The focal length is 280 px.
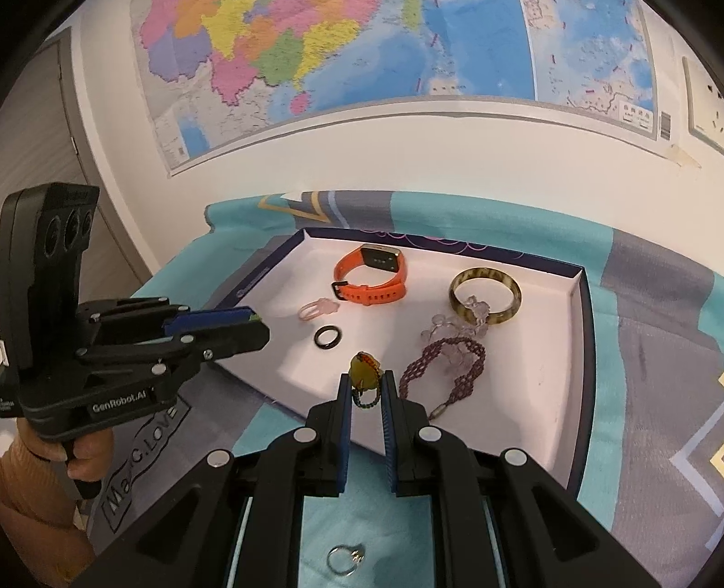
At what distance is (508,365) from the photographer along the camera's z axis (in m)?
0.17

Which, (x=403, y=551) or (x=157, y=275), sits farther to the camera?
(x=157, y=275)

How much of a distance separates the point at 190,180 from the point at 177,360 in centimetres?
61.4

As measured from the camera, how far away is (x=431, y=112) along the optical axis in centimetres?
24.0

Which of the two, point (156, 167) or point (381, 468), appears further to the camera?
point (156, 167)

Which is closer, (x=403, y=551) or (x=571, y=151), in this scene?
(x=403, y=551)

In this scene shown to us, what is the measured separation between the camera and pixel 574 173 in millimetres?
197

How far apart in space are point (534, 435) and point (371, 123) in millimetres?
332

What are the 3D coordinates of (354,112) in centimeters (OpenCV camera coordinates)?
(-0.9, -21.4, 27.9)

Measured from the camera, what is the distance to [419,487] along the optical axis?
6.3 cm

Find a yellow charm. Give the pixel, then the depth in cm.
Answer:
(362, 372), 12.2 cm

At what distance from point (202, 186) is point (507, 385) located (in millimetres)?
658

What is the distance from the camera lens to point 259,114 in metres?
0.34

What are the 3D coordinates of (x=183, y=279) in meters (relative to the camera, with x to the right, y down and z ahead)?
(-0.278, -0.027, 0.371)

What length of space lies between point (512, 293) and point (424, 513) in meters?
0.18

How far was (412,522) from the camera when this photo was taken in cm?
11.0

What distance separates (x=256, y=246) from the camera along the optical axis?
1.258 ft

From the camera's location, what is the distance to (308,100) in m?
0.29
